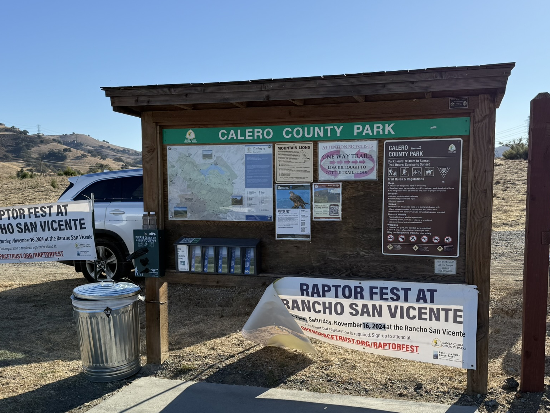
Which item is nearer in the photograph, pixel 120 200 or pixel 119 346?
pixel 119 346

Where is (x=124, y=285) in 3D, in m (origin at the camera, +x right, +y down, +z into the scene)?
(-1.42, 0.74, 4.85)

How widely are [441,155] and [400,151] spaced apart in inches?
13.1

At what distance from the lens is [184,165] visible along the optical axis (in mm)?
5074

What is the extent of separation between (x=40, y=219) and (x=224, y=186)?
411cm

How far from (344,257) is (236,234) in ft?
3.47

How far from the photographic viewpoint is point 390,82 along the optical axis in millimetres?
4134

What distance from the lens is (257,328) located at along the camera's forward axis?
15.9ft

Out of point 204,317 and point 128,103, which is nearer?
point 128,103

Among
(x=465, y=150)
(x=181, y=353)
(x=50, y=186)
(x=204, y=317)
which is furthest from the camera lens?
(x=50, y=186)

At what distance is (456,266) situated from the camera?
4.32 meters

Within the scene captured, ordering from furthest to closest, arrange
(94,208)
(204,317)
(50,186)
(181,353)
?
(50,186) → (94,208) → (204,317) → (181,353)

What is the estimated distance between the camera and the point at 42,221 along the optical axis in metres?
7.72

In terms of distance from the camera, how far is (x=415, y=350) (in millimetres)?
4331

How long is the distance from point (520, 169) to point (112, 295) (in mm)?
24297

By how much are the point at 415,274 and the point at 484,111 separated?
4.73 feet

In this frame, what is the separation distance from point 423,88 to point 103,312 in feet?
10.8

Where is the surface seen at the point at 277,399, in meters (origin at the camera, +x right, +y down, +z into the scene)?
(0.02, 1.61, 4.26)

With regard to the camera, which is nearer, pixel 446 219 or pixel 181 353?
pixel 446 219

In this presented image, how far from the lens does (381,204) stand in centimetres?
449

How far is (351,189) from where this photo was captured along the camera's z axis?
15.0 ft

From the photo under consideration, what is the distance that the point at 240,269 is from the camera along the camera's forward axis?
15.7 feet

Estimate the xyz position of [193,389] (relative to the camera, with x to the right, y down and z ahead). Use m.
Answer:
(-0.72, 1.61, 4.49)
